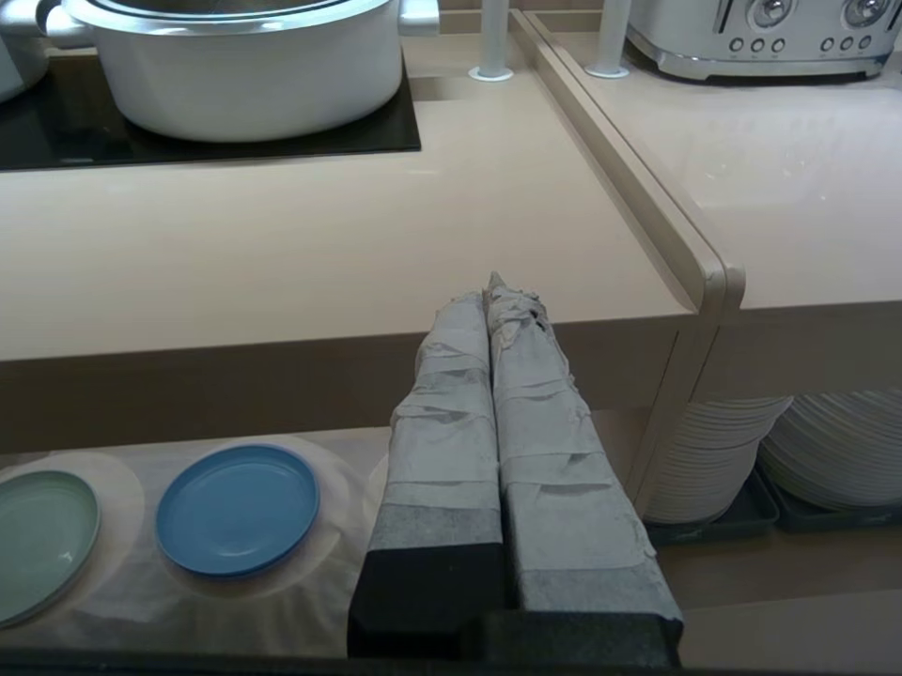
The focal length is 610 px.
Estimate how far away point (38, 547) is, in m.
0.706
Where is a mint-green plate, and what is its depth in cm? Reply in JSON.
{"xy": [6, 555], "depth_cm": 70.1}
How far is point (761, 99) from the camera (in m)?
0.681
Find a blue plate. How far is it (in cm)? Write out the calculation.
Pixel: (240, 503)
Endpoints: (158, 537), (317, 485)
Apparent size = √((317 - 158)² + (537 - 485)²) = 167 px
True size ≈ 19.0 cm
Distance = focal length · true size / apparent size = 610 · 19.0 / 167 = 69.4 cm
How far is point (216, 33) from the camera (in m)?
0.501
